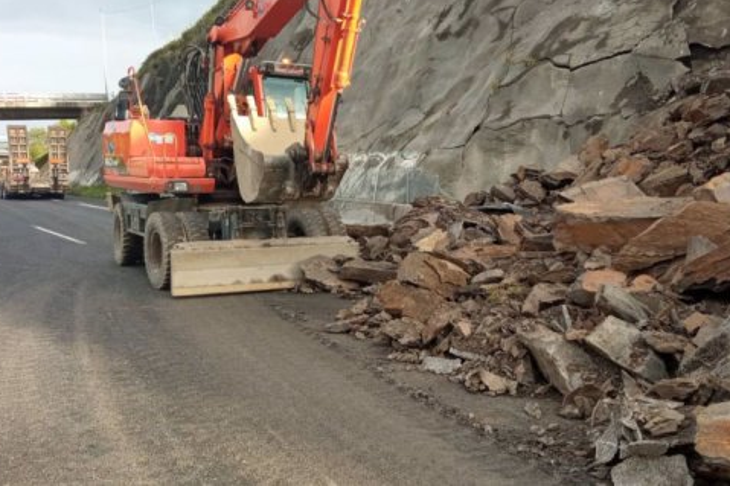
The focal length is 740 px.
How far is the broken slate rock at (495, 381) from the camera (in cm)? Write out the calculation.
Opposite edges: (478, 377), (516, 391)
Actual size ≈ 30.2 cm
Apparent size = √((516 − 478)² + (391 − 377)²) = 40 px
Distance from the camera = focal length × actual size ÷ apparent size = 740 × 30.2 ÷ 40 = 558.7 cm
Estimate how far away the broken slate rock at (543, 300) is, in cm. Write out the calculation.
Opposite edges: (520, 309), (566, 287)
Actual size ≈ 45.1 cm
Apparent size = √((566 − 520)² + (309 − 287)²) = 51 px
Distance from the camera = focal length × actual size ÷ apparent size = 740 × 45.1 ÷ 51 = 654.4 cm
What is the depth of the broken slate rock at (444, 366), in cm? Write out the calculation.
Opposite edges: (421, 362), (461, 367)
Actual size ≈ 32.2 cm
Apparent size = √((461 − 421)² + (367 − 362)²) = 40 px
Distance from the camera = focal length × actual size ÷ apparent size = 740 × 32.2 ÷ 40 = 595.7 cm
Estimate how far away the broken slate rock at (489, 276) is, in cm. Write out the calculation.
Opposite edges: (470, 280), (505, 273)
Actual size ≈ 36.7 cm
Apparent size = √((505 − 470)² + (280 − 273)²) = 36 px
Distance from the camera = focal length × actual size ÷ apparent size = 740 × 36.7 ÷ 36 = 754.4 cm
